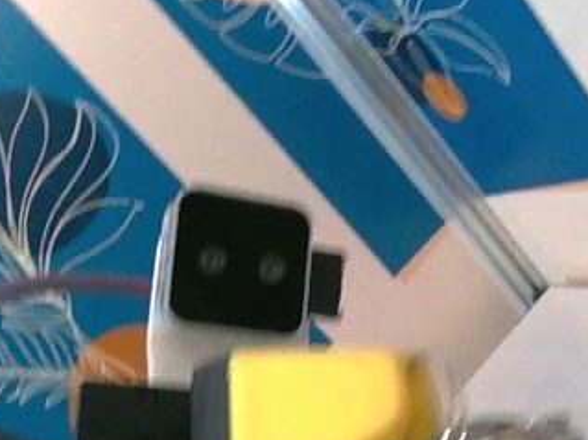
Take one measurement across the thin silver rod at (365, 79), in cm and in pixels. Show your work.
Physical span ≈ 5.7 cm
Edges: (344, 96), (385, 64)
Span in the image = sqrt((385 - 344)^2 + (96 - 64)^2) = 52 px
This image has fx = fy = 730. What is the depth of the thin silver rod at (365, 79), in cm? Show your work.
Distance from the camera = focal length * physical span / span in the image = 730 * 5.7 / 52 = 80.0 cm
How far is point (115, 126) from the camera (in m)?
0.74
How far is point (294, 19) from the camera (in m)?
0.80
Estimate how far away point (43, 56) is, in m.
0.71
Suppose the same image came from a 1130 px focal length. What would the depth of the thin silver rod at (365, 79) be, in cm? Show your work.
Distance from the camera = focal length * physical span / span in the image = 1130 * 5.7 / 52 = 123.9 cm
